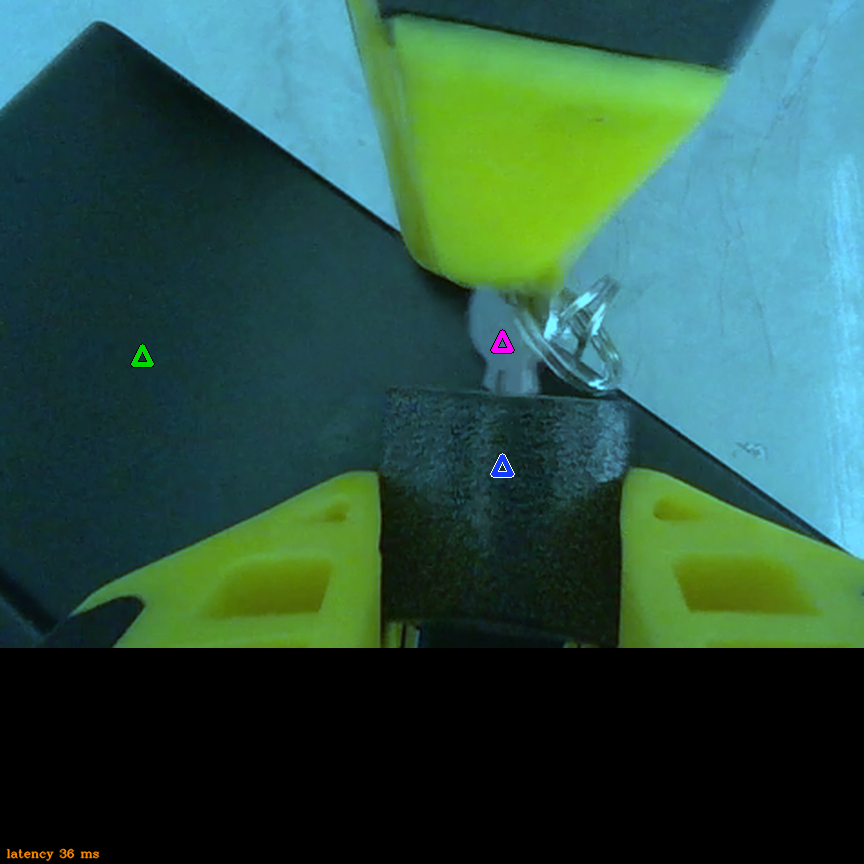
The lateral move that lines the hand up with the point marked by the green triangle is 52 mm to the left.
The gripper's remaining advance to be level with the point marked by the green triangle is 18 mm.
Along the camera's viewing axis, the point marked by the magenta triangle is 102 mm out.
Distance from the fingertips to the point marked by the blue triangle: 11 mm.
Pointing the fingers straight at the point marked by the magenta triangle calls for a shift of 0 mm to the right and 16 mm up.
